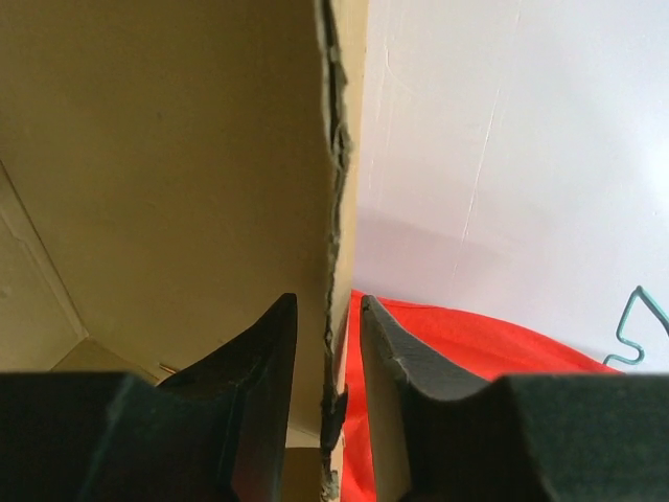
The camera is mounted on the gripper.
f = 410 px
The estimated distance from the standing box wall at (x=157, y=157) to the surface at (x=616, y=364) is 494 millimeters.
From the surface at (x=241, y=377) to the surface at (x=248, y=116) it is 87 millimeters.
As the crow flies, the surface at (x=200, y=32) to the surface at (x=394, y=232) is 539 millimeters.
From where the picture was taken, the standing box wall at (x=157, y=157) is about 153 millimeters away.
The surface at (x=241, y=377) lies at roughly 75 millimeters from the camera.
